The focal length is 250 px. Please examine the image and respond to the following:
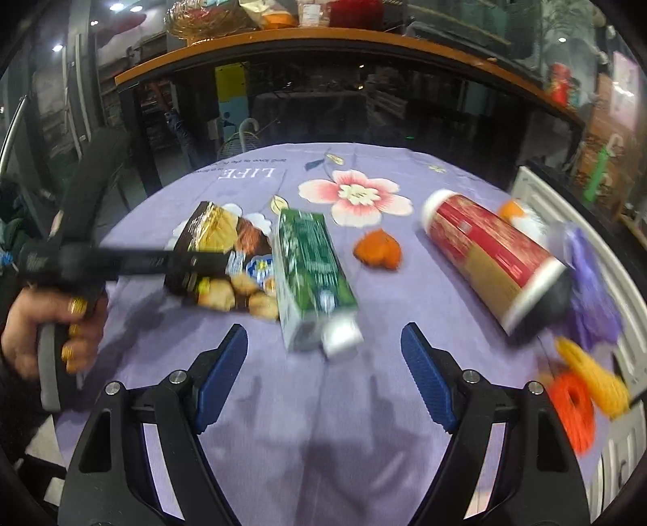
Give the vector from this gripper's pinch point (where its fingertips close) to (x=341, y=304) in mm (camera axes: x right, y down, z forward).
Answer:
(10, -9, 28)

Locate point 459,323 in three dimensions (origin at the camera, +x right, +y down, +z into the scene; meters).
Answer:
(0.123, 0.056, 0.197)

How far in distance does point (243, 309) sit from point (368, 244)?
137 mm

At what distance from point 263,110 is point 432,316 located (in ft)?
4.510

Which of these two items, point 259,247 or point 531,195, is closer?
point 259,247

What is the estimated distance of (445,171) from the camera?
17.13 inches

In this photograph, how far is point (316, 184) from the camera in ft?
1.237

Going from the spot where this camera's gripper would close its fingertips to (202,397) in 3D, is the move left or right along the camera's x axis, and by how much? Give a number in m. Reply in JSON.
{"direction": "left", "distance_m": 0.040}

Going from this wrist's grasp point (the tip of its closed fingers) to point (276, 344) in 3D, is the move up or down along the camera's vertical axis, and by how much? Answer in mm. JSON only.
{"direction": "down", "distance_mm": 28}

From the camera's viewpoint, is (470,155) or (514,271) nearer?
(514,271)

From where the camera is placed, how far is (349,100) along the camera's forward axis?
1.515 meters

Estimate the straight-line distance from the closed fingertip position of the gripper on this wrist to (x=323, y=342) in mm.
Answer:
41

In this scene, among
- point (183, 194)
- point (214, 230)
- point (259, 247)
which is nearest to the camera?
point (214, 230)

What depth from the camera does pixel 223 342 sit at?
9.4 cm

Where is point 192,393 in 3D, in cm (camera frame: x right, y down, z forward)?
(-4.3, 4.3, 6.5)

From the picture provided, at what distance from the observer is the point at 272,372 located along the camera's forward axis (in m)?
0.168

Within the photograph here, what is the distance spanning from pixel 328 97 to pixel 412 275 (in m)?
1.583

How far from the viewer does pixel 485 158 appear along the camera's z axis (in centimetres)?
110.2

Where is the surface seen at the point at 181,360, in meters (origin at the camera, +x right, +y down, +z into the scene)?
(-0.117, 0.081, 0.168)

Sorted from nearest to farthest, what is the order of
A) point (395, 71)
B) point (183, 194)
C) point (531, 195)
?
point (183, 194) < point (531, 195) < point (395, 71)

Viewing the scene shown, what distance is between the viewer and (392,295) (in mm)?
222

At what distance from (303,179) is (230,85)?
1.031m

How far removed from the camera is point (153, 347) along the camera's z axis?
0.173 metres

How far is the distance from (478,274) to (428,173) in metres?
0.298

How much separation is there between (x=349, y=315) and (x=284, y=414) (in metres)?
0.083

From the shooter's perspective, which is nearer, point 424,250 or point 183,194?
point 424,250

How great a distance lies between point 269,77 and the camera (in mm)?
1077
